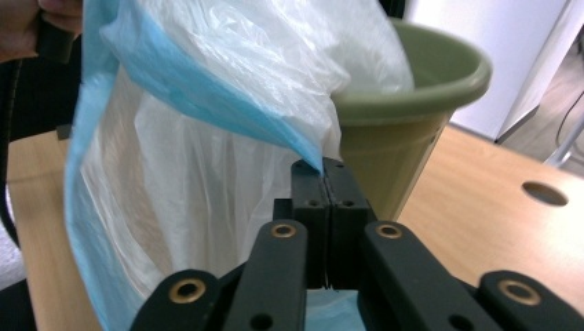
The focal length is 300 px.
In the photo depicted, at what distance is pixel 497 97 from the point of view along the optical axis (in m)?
1.566

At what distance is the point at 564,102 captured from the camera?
225.4 centimetres

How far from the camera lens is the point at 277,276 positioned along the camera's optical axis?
0.056 m

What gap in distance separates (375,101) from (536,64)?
180.0 centimetres

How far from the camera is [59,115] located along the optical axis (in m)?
1.047

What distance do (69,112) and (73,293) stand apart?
41.63 inches

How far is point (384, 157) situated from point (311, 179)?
0.084 meters

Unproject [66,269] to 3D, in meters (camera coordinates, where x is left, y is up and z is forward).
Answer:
(0.204, -0.095, 0.270)

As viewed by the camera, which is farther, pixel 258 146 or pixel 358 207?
pixel 258 146

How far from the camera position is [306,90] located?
111 mm

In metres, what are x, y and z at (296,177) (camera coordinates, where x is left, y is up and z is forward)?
(-0.002, -0.004, 0.096)

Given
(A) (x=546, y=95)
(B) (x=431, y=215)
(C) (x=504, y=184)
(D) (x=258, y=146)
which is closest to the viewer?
(D) (x=258, y=146)

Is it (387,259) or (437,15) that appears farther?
(437,15)

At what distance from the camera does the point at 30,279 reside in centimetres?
26.2

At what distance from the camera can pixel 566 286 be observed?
279 millimetres

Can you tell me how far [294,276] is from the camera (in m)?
0.056

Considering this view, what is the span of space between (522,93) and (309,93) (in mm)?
1908

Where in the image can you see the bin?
[413, 97]
